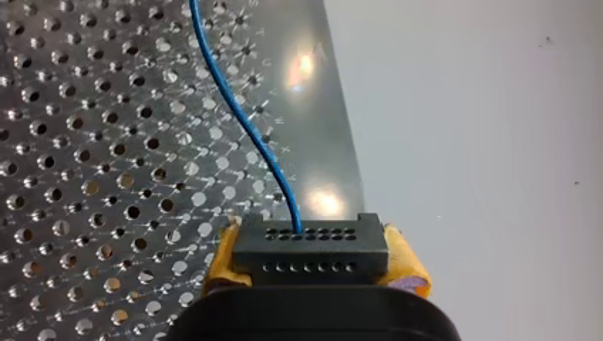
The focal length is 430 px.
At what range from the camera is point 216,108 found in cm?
27.8

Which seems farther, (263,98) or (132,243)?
(263,98)

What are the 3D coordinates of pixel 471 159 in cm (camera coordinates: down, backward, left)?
(-1.8, -34.8, -13.6)

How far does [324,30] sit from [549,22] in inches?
8.30

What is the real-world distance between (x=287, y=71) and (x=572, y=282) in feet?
1.00

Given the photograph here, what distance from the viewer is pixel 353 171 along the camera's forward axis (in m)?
0.30

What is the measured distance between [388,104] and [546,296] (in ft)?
0.70

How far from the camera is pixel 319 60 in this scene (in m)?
0.30

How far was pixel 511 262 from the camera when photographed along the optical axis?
1.168ft

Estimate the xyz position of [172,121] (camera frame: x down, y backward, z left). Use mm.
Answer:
(-39, -271, 82)

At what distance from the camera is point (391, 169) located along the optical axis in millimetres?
326

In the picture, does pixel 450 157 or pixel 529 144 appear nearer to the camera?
pixel 450 157

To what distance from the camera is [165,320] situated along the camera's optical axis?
0.27 meters

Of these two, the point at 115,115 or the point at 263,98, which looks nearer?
the point at 115,115

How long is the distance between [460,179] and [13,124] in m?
0.31

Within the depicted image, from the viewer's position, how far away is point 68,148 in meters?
0.26

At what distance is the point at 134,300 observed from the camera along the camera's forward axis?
10.32 inches
